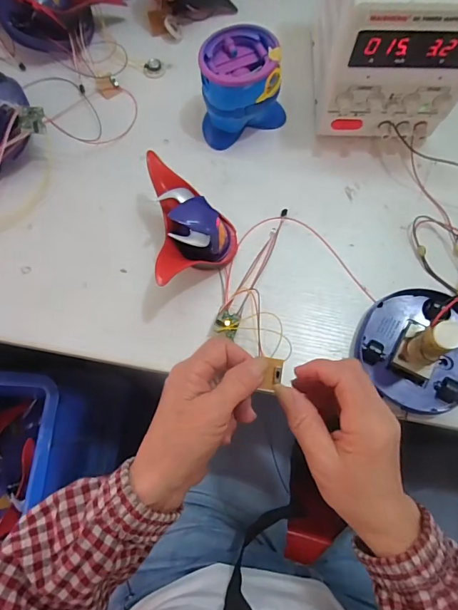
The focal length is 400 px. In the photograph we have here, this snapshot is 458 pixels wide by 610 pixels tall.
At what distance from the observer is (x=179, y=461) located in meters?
0.27

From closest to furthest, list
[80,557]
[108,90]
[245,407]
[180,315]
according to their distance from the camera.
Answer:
[80,557]
[245,407]
[180,315]
[108,90]

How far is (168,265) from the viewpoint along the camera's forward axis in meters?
0.35

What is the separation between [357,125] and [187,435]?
36.4cm

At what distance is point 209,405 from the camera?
10.95 inches

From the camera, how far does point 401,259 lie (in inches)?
16.28

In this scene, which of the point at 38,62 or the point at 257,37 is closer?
the point at 257,37

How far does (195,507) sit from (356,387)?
30.4 cm

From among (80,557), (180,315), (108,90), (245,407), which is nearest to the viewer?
(80,557)

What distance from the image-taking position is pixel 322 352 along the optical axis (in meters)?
0.39

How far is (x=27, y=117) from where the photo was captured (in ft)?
1.32

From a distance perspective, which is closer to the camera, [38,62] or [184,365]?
[184,365]

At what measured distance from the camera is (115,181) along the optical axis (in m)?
0.43

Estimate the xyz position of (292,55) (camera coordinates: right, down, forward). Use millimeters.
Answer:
(76, -296, 476)

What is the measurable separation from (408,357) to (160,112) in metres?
0.38

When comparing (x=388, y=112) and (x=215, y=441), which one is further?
(x=388, y=112)

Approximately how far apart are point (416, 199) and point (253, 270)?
19.5 cm

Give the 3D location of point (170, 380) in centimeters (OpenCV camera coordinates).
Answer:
(-4.3, 5.7, 29.9)

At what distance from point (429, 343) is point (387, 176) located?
21.9 centimetres

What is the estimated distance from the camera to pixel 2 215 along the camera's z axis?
0.42m

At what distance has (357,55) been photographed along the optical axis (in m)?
0.35

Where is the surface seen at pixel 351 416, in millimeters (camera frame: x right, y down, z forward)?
(81, 74, 266)

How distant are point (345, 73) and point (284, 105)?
0.352 feet
